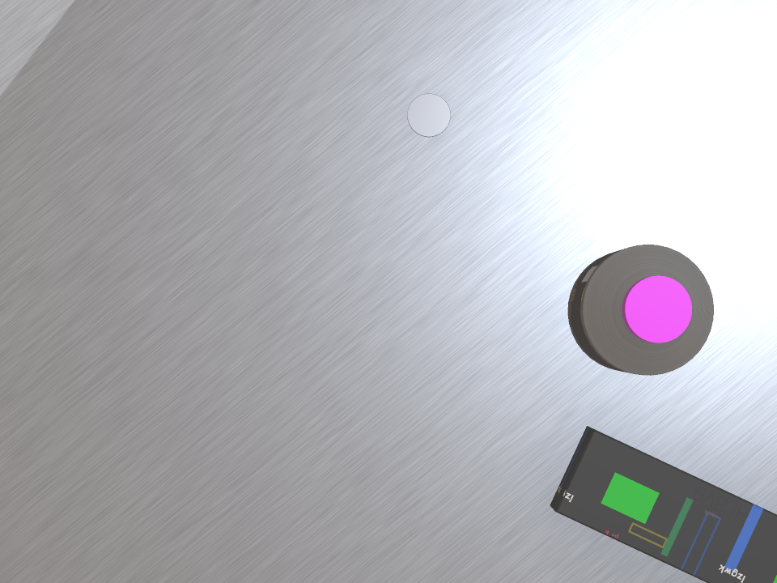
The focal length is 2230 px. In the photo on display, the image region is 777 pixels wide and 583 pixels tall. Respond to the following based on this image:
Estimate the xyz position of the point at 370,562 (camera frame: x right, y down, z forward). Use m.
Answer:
(-0.009, 0.136, 1.123)

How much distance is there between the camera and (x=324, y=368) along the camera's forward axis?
1124mm

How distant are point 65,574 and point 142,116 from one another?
234 mm

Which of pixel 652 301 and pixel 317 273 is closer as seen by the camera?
pixel 652 301

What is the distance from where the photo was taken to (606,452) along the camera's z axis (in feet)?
3.56

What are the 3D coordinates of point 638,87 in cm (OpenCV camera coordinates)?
(12.6, -10.3, 112.6)

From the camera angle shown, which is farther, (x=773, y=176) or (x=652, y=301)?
(x=773, y=176)

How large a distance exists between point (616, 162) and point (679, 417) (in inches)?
5.21

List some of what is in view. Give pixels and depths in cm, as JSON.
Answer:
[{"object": "coin", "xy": [428, 115], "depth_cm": 112.4}]

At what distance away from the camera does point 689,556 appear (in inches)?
42.63

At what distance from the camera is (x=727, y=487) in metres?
1.12

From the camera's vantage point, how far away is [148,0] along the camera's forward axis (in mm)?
1127

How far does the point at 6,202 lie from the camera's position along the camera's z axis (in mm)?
1125

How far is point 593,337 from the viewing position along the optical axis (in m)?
1.03

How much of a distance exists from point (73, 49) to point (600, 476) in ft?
1.11

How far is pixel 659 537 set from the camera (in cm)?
108.3

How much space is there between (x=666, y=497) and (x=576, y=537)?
0.201 ft
